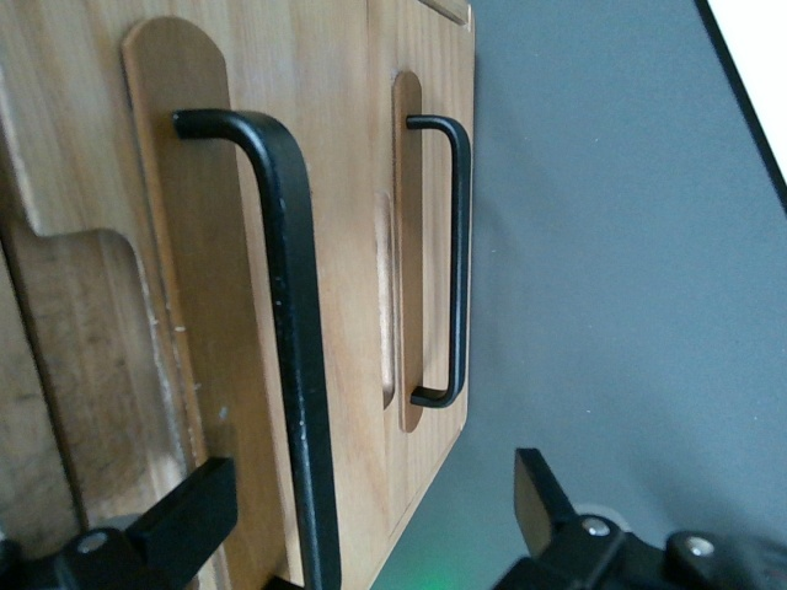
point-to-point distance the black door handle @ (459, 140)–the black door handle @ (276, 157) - 6 inches
